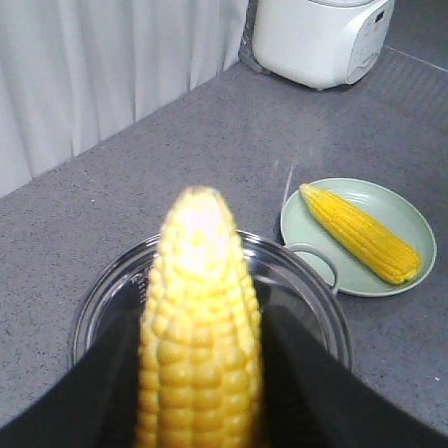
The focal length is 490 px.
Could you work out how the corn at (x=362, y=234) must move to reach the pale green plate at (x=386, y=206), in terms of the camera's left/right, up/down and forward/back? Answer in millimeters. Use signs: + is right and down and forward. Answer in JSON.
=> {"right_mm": 56, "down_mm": -36, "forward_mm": 71}
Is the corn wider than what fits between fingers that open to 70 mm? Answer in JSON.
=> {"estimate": false}
